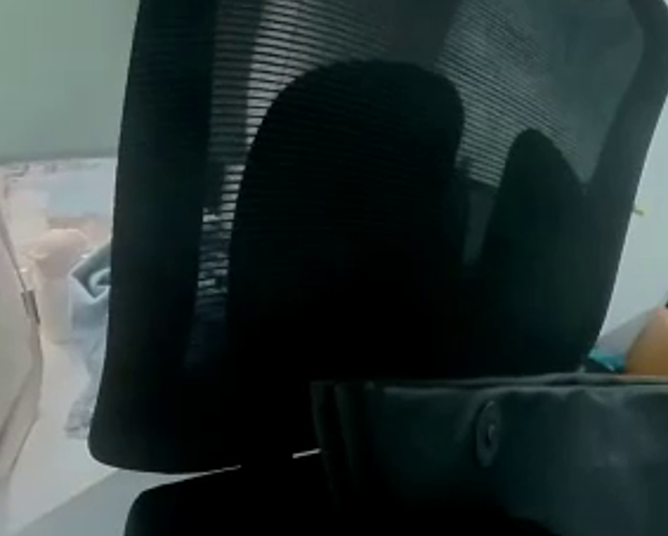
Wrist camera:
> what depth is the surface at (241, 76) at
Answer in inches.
7.4 in.
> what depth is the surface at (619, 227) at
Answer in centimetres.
30.4 cm.
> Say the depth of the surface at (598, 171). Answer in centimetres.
28.6 cm.
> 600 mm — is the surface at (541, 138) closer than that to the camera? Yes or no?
Yes.
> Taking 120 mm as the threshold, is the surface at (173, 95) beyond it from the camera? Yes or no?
Yes.
